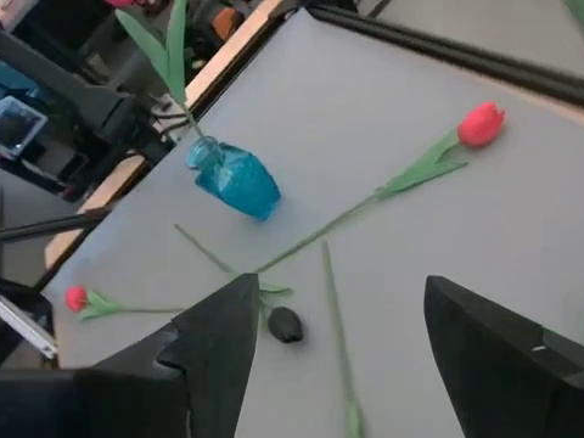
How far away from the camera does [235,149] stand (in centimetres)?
48.6

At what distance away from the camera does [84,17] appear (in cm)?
280.4

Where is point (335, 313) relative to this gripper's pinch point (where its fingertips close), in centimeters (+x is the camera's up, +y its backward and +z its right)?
(-8.1, -30.8, 3.1)

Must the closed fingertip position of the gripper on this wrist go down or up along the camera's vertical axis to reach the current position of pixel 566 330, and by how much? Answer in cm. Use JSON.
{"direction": "down", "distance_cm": 6.8}

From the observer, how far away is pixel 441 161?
417 mm

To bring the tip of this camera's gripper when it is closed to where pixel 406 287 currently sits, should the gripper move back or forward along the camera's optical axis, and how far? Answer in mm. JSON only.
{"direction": "forward", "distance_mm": 275}

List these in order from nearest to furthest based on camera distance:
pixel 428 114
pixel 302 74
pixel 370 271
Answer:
pixel 370 271 → pixel 428 114 → pixel 302 74

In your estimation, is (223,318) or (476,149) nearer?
(223,318)

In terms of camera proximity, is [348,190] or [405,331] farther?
[348,190]

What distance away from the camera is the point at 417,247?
0.396 meters

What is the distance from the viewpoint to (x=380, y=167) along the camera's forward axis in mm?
466

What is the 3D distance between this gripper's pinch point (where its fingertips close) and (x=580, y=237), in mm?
308

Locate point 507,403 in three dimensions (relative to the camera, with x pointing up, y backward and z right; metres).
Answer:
(-0.033, -0.068, 0.039)

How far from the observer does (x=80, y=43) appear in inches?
112.90

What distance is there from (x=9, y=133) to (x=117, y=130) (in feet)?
7.578

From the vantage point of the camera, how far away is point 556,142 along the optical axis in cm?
36.2

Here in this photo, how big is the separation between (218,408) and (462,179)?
0.386m

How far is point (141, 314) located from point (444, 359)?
1.899 ft

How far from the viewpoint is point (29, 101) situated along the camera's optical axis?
7.964 ft

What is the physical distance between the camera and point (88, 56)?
302.2cm

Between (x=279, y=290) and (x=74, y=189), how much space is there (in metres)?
2.752

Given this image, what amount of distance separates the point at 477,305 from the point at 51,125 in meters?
3.071

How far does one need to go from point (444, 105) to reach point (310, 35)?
0.312 m

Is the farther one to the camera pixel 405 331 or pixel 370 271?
pixel 370 271

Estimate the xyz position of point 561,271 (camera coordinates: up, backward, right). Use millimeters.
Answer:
(-44, -314, 223)

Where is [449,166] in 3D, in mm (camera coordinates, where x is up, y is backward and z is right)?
(56, -408, 166)

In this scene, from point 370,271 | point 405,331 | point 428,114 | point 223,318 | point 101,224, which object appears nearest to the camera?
point 223,318
